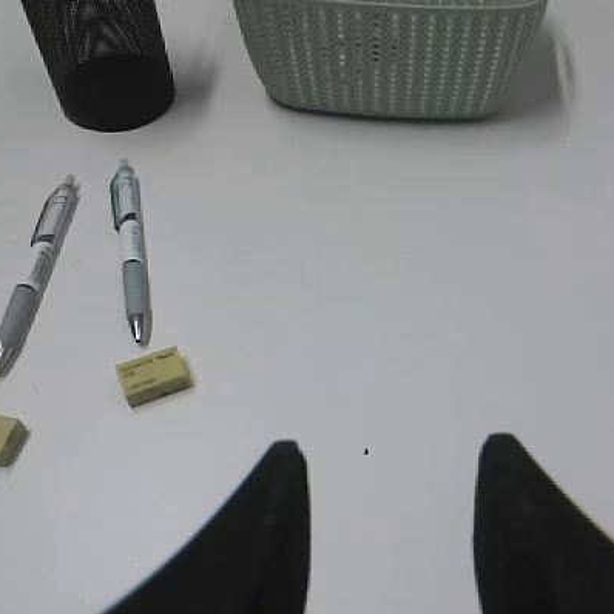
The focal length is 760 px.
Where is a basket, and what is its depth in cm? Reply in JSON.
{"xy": [391, 56], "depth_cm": 47.0}
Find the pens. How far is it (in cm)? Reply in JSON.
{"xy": [128, 249], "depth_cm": 43.4}
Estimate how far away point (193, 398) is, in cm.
38.2
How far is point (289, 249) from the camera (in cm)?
44.4
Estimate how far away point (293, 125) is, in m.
0.508
